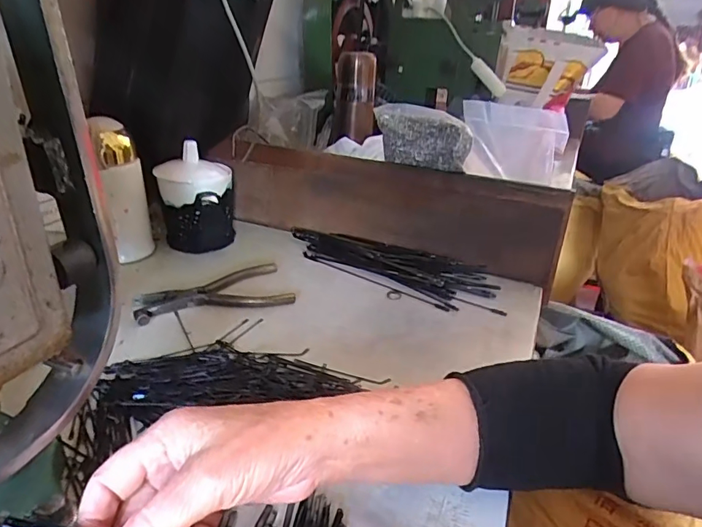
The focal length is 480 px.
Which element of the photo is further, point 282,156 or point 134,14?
point 282,156

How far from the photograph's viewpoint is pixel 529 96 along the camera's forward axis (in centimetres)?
113.5

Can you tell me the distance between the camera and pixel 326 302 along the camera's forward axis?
0.512m

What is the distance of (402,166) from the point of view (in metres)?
0.596

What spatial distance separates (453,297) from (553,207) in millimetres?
159

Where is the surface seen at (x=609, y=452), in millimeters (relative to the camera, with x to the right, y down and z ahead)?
(165, 121, 305)

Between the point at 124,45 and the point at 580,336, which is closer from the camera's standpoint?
the point at 124,45

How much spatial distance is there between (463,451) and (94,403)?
27.6 cm

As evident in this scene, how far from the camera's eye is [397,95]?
0.977 meters

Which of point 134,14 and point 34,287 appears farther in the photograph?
point 134,14

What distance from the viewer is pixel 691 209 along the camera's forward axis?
4.121 ft

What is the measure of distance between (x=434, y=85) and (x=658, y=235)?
806mm

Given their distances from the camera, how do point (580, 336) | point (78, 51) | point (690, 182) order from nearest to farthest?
point (78, 51) → point (580, 336) → point (690, 182)

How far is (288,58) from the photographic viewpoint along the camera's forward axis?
1033 mm

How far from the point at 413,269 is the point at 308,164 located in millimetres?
209

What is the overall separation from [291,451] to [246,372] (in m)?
0.175

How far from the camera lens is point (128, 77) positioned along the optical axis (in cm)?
55.3

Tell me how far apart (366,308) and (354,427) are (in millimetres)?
263

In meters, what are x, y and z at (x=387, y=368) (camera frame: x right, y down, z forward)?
(0.032, 0.092, 0.420)

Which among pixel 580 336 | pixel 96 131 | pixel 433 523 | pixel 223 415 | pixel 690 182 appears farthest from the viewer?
pixel 690 182

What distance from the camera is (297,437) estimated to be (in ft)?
0.770

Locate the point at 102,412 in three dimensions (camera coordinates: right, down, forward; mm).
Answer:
(-186, 111, 356)

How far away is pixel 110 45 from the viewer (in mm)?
560
